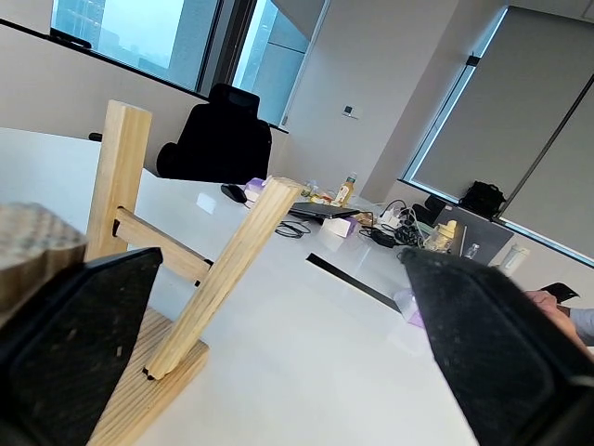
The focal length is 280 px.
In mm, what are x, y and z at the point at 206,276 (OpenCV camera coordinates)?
(-60, 27, 204)

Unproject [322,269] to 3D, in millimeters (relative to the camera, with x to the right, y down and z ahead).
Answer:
(79, 74, 672)

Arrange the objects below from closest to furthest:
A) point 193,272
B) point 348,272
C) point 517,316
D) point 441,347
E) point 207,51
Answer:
point 517,316 → point 441,347 → point 193,272 → point 348,272 → point 207,51

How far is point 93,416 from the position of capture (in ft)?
0.219

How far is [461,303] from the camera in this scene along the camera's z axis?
6.8 cm

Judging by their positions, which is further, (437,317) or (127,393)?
(127,393)

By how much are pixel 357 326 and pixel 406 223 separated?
945 millimetres

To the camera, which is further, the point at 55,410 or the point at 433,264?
the point at 433,264

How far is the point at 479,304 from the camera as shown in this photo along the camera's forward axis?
6.3cm

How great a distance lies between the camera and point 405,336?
0.545 m

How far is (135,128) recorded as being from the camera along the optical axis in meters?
0.218

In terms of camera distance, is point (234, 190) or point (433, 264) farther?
point (234, 190)

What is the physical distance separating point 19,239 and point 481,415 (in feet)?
0.368

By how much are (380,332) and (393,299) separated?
17.6 centimetres

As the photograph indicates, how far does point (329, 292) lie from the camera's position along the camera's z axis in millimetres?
583

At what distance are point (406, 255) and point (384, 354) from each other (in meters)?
0.430

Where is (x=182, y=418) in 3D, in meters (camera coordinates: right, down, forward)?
(-0.097, 0.163, 0.256)

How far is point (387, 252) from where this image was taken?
1.025 m

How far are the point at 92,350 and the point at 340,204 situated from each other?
46.71 inches

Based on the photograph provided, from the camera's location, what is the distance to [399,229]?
48.70 inches

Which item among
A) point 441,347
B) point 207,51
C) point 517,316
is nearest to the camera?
point 517,316

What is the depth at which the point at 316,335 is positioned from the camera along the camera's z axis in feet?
1.440
